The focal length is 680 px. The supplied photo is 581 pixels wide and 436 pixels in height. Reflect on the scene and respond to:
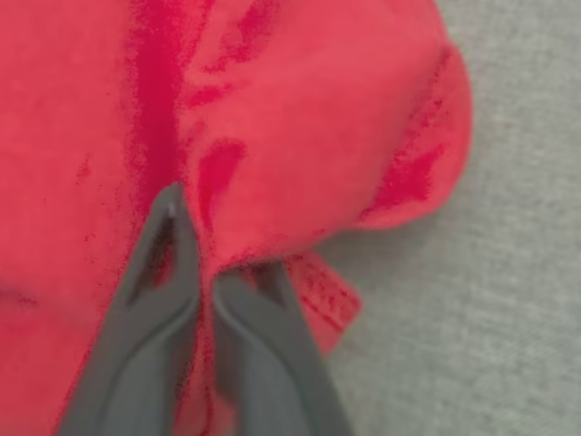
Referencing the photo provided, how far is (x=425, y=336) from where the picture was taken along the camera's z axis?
5.16 inches

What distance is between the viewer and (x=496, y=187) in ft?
0.47

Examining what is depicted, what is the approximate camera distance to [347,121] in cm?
11.8

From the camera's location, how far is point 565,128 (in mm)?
149

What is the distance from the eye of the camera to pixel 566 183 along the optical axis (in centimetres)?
14.3

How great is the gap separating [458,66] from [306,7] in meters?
0.04

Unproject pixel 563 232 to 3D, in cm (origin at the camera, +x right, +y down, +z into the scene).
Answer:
(5.3, 0.2, 13.8)

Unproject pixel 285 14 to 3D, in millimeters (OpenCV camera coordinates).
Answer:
(-1, -44, 141)

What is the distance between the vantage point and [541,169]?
0.14m

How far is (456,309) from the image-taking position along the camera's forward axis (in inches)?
5.23

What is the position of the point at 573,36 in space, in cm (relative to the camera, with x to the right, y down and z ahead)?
(6.5, -4.2, 16.0)

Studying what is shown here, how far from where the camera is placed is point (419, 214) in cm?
13.2

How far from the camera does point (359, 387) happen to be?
0.13 m
